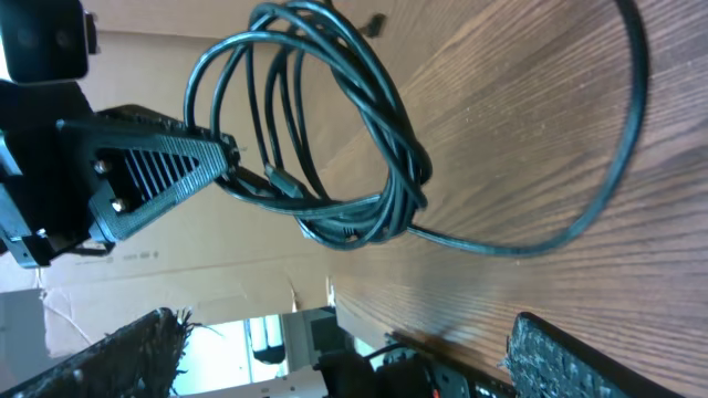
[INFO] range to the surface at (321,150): 97.8 centimeters
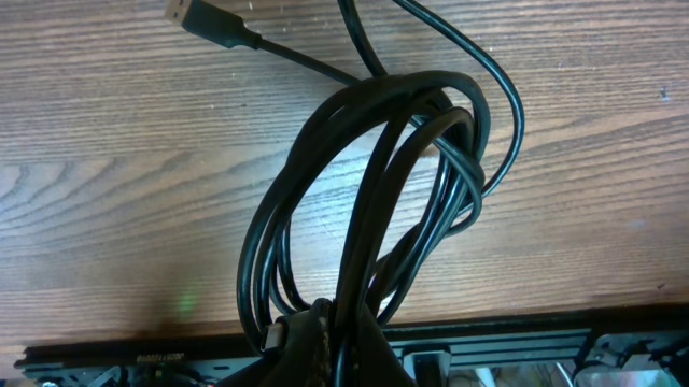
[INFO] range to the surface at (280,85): 20.0 centimeters
